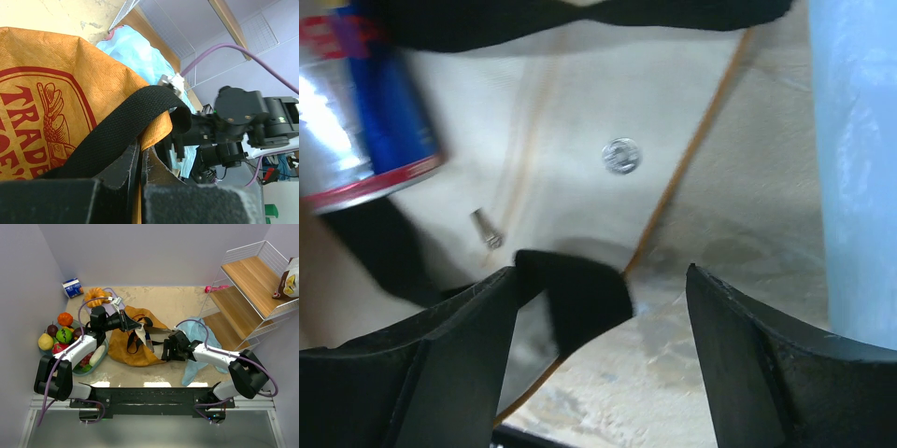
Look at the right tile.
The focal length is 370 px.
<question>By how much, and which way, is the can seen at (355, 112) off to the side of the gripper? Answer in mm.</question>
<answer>90 millimeters left</answer>
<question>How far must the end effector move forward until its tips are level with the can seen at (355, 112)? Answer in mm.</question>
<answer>Roughly 36 millimeters</answer>
